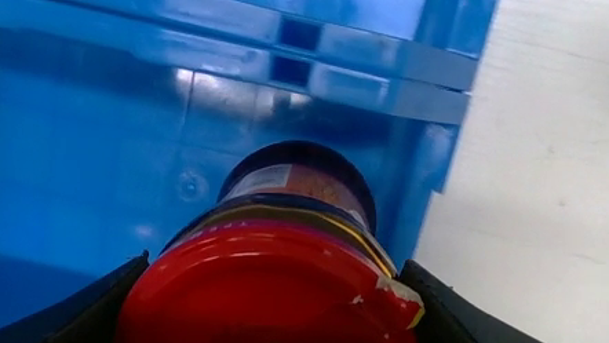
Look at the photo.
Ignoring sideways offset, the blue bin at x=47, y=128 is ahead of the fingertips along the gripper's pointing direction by 0.127 m.
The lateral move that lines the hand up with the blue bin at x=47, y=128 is 0.125 m left.
